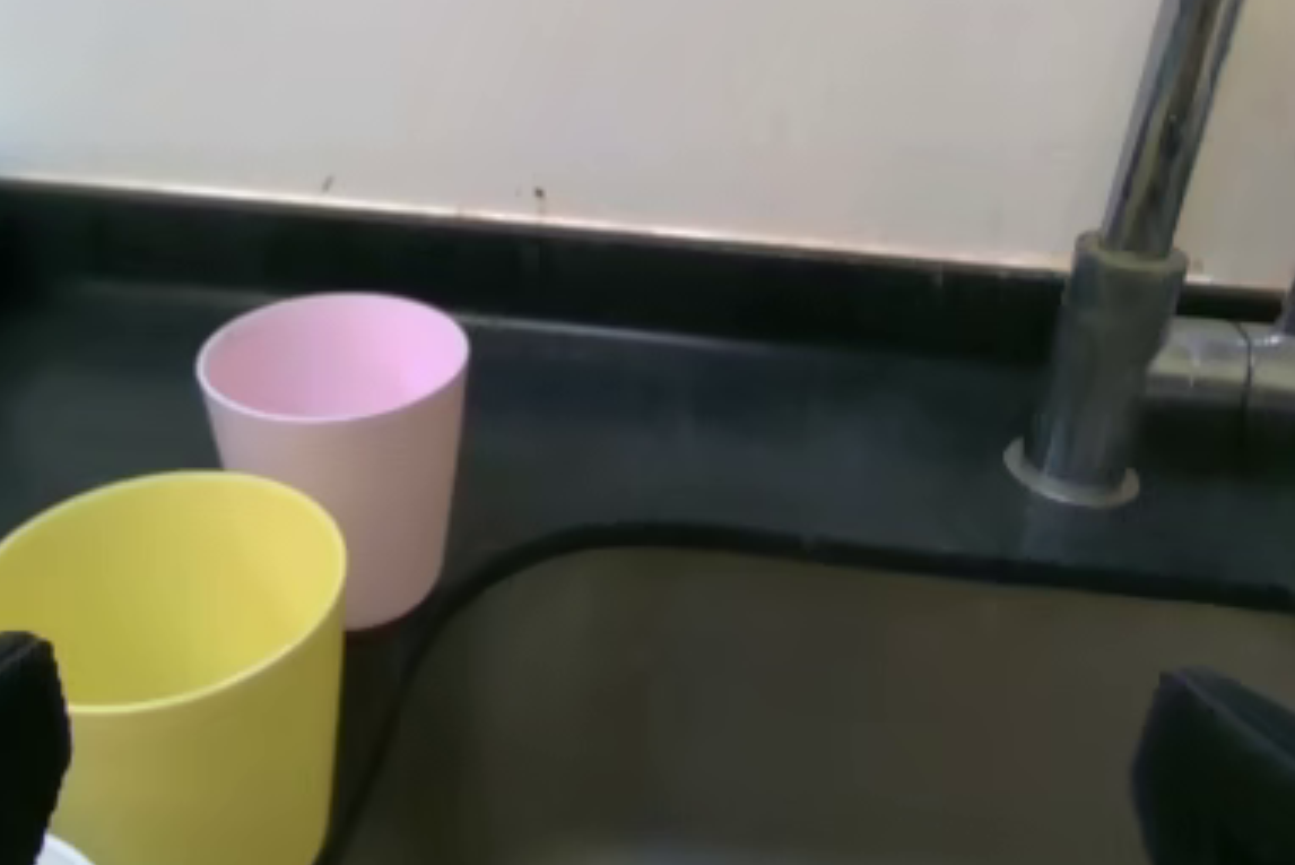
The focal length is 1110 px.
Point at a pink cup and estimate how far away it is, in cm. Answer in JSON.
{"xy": [337, 442], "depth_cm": 28.6}
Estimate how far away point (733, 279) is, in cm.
48.4
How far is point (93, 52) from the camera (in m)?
0.491
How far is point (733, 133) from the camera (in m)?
0.471
